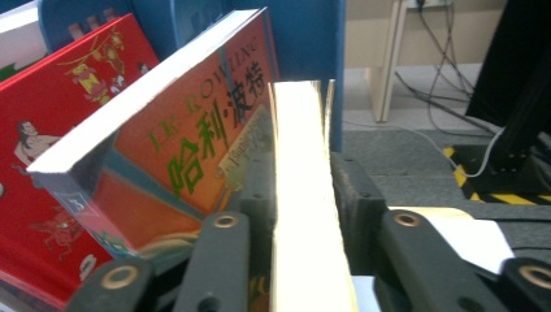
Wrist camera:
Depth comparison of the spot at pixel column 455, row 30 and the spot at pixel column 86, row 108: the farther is the spot at pixel column 455, row 30.
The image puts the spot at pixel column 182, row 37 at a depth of 149 mm.
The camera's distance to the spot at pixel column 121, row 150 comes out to 94 mm.
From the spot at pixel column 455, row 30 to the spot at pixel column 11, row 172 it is 1523 mm.
